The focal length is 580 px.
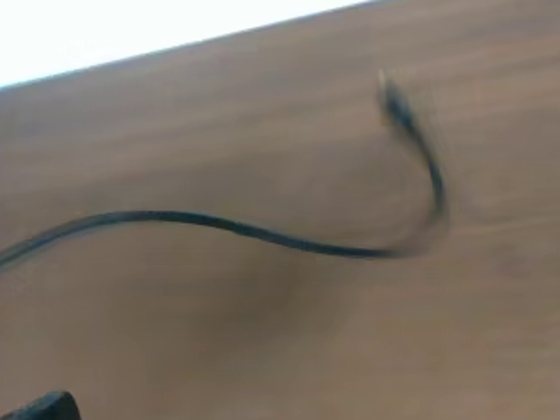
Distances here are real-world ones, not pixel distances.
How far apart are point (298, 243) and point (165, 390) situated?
0.14 m

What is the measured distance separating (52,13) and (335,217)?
361 millimetres

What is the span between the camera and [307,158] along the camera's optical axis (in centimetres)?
46.9

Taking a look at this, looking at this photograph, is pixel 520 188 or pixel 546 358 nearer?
pixel 546 358

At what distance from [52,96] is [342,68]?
13.30 inches

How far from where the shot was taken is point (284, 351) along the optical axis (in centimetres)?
40.2

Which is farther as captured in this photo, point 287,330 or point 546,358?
point 287,330

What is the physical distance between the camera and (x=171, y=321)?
0.46m

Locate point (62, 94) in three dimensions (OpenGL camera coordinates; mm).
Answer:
(-227, 123, -654)

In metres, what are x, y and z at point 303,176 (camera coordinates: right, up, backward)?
(0.021, 0.027, -0.464)

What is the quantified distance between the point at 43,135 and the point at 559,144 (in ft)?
1.66

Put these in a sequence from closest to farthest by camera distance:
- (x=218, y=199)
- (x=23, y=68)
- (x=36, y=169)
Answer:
1. (x=218, y=199)
2. (x=36, y=169)
3. (x=23, y=68)

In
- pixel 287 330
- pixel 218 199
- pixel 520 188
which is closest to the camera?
pixel 520 188

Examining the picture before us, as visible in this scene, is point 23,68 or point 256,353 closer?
point 256,353

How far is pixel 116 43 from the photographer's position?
617 mm

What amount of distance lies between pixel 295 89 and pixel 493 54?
17.2 centimetres

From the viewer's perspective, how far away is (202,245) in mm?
476

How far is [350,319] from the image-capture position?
39.0 cm

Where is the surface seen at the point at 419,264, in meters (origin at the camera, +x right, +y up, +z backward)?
(0.096, -0.038, -0.385)

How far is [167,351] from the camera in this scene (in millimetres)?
445

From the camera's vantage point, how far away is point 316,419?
370mm

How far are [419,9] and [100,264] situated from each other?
35.2cm

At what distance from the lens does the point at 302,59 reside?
524mm
